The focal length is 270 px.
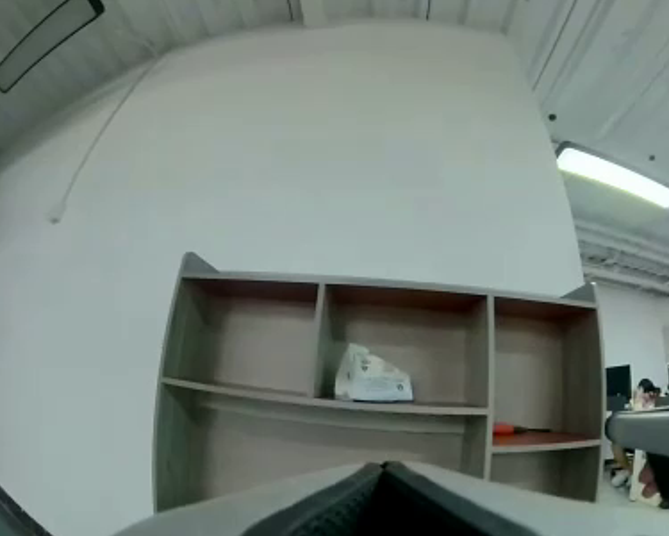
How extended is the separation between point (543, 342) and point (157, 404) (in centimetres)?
84.7

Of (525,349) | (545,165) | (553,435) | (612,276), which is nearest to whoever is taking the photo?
(553,435)

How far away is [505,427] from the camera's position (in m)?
0.42

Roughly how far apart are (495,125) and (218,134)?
933 millimetres

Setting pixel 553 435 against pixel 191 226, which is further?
pixel 191 226

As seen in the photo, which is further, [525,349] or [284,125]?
[284,125]

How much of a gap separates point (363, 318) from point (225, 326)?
1.070 feet

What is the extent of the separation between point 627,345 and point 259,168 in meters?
4.99

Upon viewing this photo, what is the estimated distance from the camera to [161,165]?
931 millimetres

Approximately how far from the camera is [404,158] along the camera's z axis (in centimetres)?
76.6

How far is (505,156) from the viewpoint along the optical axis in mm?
740

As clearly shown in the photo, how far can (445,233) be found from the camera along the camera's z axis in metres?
0.65

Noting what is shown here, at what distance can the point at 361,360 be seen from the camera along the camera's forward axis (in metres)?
0.44

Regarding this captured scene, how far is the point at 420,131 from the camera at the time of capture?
80.9 cm

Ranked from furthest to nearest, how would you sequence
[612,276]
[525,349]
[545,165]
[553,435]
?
[612,276] > [545,165] > [525,349] > [553,435]

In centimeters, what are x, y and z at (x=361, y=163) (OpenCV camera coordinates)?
(6.9, -29.9, 77.5)

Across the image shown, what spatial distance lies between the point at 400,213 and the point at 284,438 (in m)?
0.60

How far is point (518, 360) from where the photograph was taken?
48.9 cm

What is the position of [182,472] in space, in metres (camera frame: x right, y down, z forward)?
(-0.355, 0.415, 0.455)

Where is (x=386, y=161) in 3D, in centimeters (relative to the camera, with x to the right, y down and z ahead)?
(13.9, -30.7, 76.7)

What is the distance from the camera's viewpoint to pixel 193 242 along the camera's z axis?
29.61 inches

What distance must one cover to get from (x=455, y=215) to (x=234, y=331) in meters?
0.62
